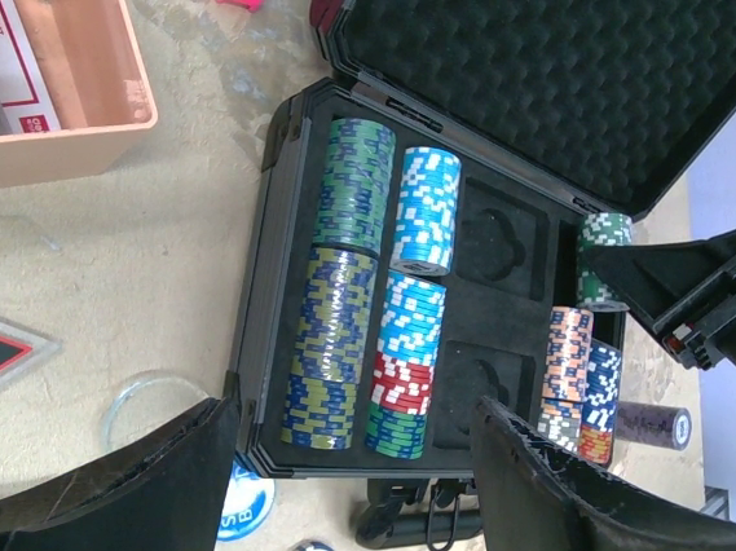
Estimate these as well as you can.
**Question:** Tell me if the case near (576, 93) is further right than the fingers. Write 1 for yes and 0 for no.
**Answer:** 1

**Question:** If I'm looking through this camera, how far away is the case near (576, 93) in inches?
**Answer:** 15.3 in

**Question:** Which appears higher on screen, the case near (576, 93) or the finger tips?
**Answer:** the case near (576, 93)

